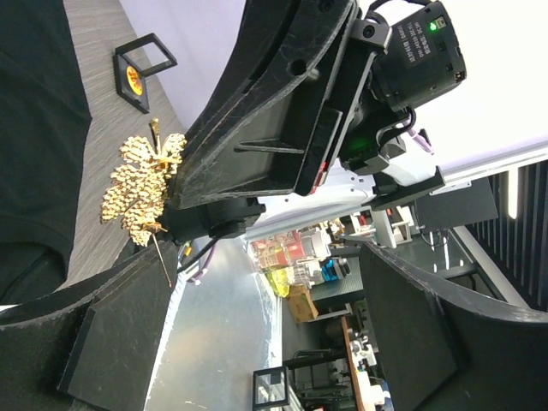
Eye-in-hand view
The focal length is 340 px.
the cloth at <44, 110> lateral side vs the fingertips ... left
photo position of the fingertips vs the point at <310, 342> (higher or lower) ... higher
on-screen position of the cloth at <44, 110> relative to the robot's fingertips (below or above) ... above
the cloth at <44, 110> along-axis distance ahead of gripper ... 0.210 m
